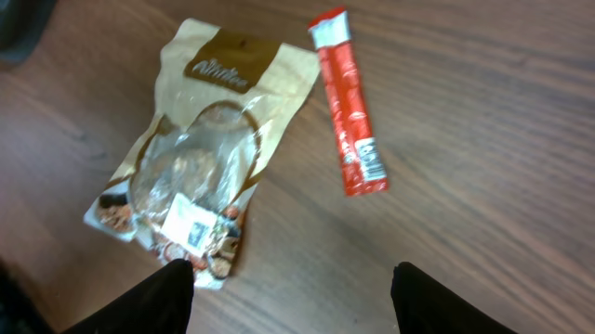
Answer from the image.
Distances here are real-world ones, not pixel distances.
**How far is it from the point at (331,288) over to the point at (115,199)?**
~21.4 cm.

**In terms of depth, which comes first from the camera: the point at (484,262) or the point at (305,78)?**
The point at (484,262).

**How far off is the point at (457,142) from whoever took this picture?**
~22.5 cm.

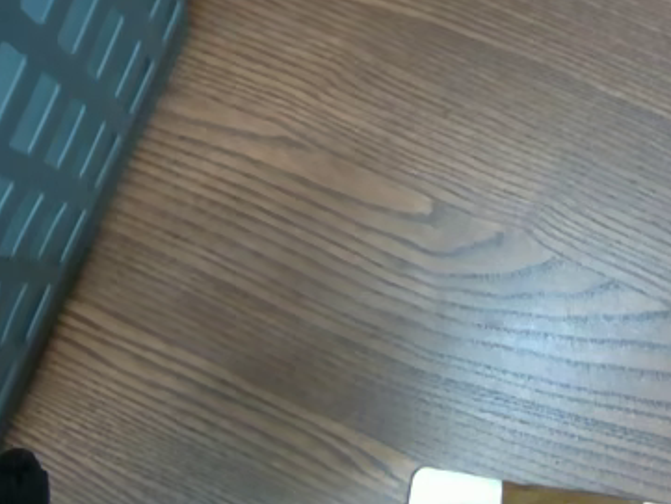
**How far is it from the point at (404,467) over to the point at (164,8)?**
~25.3 cm.

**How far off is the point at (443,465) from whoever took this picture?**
~29.6 cm.

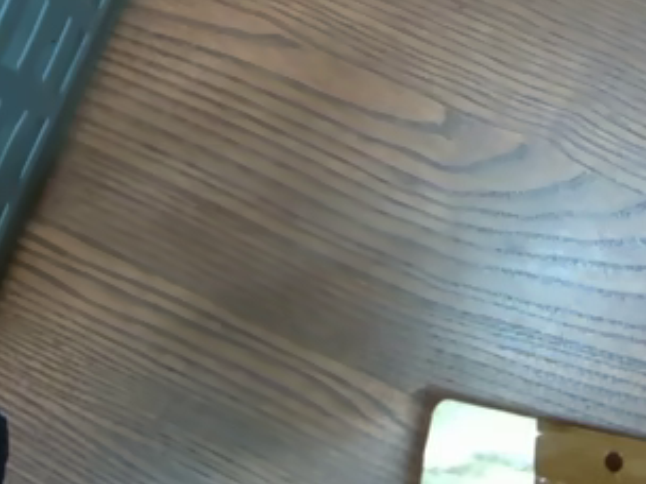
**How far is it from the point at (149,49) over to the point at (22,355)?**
~14.9 cm.

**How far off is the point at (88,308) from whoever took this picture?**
~31.7 cm.

